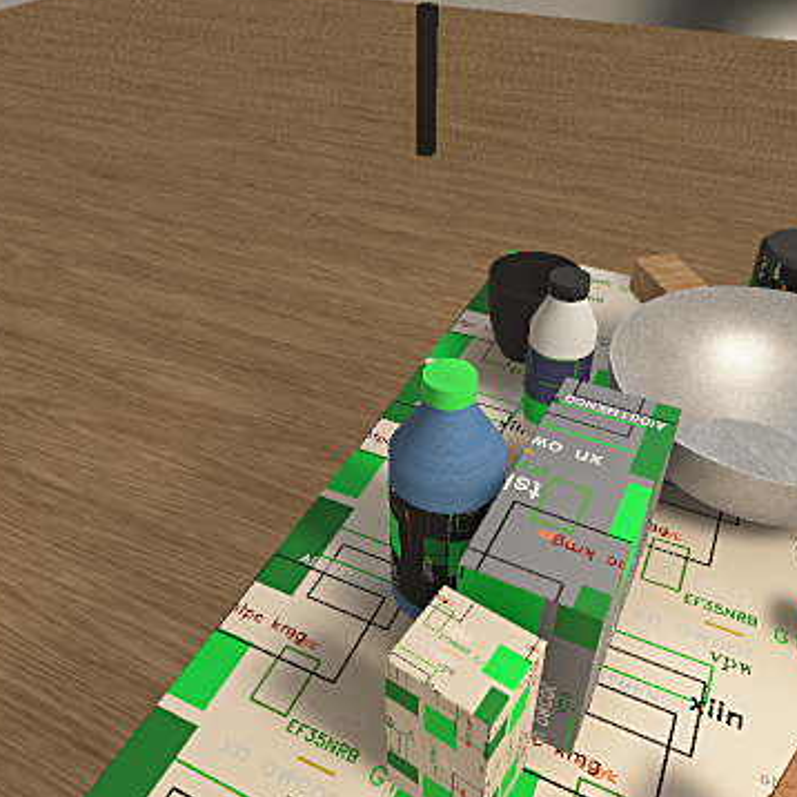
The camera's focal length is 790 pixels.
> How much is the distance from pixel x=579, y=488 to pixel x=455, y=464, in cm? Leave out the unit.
7.0
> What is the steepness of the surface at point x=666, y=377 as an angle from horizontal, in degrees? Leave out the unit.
43
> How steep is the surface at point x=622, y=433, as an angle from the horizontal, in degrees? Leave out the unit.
0
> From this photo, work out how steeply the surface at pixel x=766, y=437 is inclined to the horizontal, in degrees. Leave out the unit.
1
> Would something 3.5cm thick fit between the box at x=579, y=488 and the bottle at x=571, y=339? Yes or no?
Yes.
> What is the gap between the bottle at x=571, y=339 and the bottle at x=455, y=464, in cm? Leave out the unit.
13.1
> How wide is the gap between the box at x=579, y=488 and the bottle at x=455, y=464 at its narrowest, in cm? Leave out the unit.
0.5
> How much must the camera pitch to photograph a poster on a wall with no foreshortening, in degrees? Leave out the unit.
39
